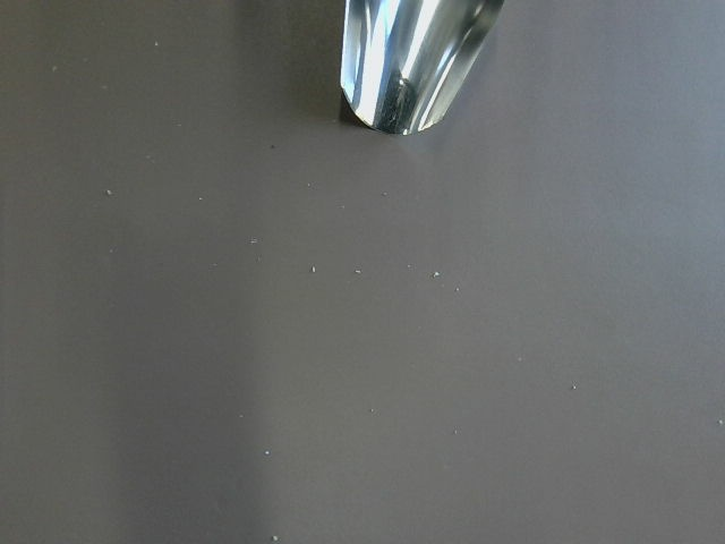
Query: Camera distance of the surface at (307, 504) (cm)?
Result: 34 centimeters.
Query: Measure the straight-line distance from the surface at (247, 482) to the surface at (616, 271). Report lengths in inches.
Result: 11 inches.
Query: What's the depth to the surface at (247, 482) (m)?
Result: 0.34 meters.
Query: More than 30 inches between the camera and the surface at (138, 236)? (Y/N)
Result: N.
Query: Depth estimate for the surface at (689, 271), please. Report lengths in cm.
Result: 36 centimeters.
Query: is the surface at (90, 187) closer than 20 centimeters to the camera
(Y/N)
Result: N.
